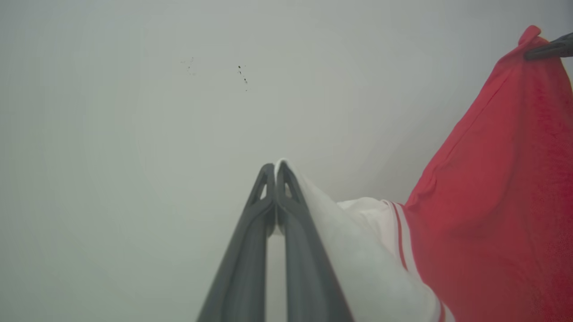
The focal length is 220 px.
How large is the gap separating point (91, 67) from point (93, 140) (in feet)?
0.456

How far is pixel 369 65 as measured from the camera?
46.9cm

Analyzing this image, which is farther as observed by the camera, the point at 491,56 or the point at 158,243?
the point at 491,56

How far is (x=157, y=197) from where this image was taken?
403mm

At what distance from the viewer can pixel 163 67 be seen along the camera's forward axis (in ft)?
1.364

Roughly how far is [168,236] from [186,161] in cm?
14.7

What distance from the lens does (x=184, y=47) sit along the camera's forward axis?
0.419 m

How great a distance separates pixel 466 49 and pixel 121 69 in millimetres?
751

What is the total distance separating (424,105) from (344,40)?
0.763ft

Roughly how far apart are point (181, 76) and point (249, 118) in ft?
0.506

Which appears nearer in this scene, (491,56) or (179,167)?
(179,167)

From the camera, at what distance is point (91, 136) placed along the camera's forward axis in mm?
388

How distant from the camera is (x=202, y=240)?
41.8 cm

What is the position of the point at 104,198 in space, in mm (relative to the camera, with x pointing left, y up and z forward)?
(335, -85, 386)

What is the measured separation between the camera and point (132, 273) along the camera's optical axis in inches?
15.75

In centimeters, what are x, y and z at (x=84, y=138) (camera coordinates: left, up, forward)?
(37.2, 2.5, 38.7)

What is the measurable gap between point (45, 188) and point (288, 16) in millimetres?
563

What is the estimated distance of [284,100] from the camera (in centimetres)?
44.1

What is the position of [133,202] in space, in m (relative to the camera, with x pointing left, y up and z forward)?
(0.284, -0.093, 0.395)

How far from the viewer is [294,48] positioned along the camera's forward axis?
1.469 ft
